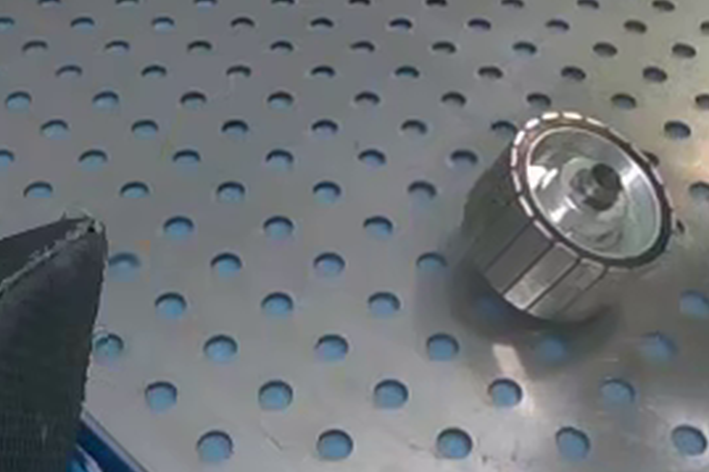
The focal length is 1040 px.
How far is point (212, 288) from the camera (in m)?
0.21
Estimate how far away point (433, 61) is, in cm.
26.8
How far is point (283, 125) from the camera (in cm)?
24.7
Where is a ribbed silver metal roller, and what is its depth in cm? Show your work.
Pixel: (567, 214)
Opposite edges: (494, 288), (633, 148)
Size in the image = √((633 - 494)² + (288 - 148)²) = 197 px
Actual size ≈ 4.1 cm
Depth = focal length × actual size / size in the image = 1040 × 4.1 / 197 = 21.6 cm
